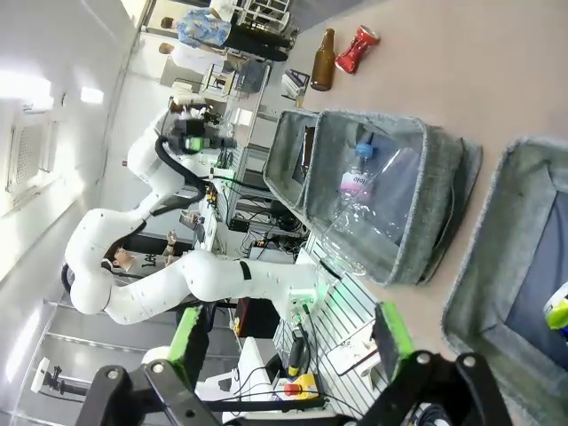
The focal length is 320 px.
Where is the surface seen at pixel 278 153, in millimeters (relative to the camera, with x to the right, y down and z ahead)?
(-15, -190, 932)

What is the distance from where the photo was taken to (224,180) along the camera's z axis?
7.548 ft

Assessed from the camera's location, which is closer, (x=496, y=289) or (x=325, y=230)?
(x=496, y=289)

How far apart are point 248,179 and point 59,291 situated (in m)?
3.011

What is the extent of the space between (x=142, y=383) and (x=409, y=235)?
340 millimetres

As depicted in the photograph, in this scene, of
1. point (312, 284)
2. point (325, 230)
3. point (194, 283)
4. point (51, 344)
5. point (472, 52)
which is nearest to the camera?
point (472, 52)

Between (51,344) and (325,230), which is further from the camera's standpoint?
(51,344)

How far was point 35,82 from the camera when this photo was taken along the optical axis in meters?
1.925

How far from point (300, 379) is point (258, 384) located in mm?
243

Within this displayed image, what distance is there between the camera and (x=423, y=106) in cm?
47.9

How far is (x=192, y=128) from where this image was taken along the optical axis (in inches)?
26.49

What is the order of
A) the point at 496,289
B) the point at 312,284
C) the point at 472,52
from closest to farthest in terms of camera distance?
the point at 496,289
the point at 472,52
the point at 312,284

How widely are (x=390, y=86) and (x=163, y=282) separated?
0.708 m

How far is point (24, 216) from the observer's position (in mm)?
2241

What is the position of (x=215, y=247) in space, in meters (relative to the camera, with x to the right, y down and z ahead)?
(-0.535, 0.224, 2.467)

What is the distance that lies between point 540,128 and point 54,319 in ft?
14.133

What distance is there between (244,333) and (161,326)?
6.163 feet

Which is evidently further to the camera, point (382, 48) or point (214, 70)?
point (214, 70)

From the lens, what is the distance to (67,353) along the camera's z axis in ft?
9.025

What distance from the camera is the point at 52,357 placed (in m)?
2.611

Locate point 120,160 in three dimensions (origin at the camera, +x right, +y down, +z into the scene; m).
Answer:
(-2.827, -1.011, 5.003)

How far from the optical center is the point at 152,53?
4.542 metres

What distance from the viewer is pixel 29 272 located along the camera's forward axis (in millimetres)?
2542
